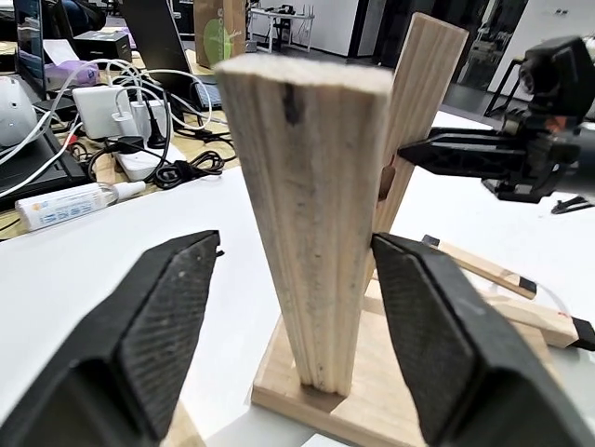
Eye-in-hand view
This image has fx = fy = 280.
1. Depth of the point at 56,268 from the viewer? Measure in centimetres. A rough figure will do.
I'd estimate 29 cm.
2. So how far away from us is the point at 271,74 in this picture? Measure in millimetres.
About 64 mm from the camera.
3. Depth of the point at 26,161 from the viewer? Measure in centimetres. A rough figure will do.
Approximately 40 cm.
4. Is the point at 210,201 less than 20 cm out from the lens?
No
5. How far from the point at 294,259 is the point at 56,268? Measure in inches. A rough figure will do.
About 12 in, straight-line.
